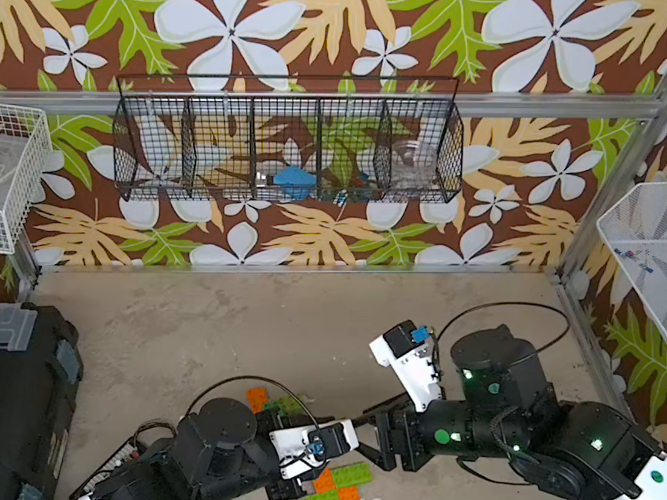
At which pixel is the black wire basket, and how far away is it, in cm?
(368, 139), 98.8 cm
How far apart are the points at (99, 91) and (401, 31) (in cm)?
50.1
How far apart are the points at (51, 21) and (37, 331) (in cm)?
48.1
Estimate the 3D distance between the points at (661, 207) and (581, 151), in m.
0.17
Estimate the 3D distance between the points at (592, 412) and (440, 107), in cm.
62.6
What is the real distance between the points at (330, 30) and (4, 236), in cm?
58.3
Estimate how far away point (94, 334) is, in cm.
112.3
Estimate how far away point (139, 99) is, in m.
0.92
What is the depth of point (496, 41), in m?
0.89
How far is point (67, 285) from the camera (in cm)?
123.0
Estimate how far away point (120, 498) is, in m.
0.52
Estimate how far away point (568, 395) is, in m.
1.04
